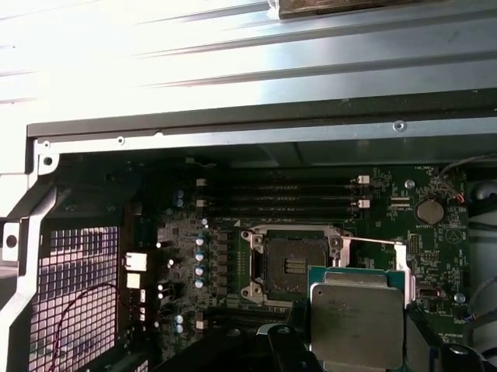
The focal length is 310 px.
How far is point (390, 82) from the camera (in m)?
0.282
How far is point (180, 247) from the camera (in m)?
0.298
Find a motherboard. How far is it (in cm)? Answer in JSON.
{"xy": [242, 232], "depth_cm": 29.1}
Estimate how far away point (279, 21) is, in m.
0.292
